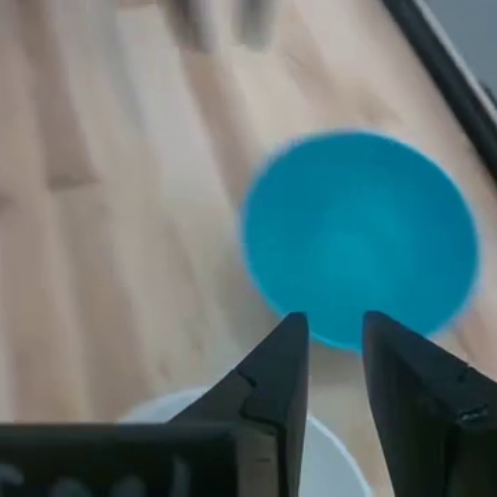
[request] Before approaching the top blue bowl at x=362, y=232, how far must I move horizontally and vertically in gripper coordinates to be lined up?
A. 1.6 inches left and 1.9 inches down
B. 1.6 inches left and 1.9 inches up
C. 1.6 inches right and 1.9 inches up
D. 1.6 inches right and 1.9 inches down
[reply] D
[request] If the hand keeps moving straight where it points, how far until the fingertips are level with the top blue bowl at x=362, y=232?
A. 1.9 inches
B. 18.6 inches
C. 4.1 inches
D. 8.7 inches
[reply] D
